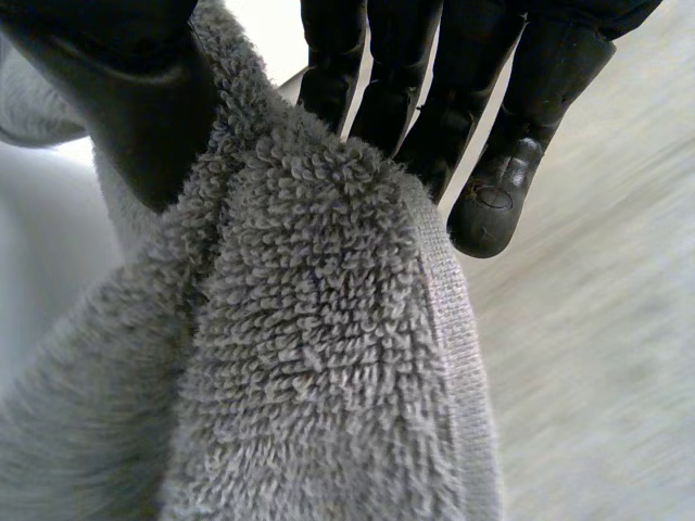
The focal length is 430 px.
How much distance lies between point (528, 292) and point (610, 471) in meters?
0.23

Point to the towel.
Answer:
[316, 359]

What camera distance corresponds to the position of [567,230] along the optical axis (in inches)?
23.56

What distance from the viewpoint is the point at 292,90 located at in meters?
0.88

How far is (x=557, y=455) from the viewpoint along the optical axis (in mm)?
518

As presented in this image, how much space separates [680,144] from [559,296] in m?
0.27

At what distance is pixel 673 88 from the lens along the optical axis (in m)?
0.61

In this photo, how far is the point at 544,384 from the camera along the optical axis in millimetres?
548

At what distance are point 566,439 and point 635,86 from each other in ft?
1.69

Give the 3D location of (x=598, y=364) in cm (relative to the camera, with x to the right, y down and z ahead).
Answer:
(32.0, 13.5, 53.3)

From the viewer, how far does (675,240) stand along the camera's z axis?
0.55m

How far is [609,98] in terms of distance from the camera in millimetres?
637

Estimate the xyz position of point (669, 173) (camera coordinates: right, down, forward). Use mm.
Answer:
(442, -114, 574)

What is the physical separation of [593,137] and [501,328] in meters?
0.32

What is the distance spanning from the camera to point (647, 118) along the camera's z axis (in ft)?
1.99
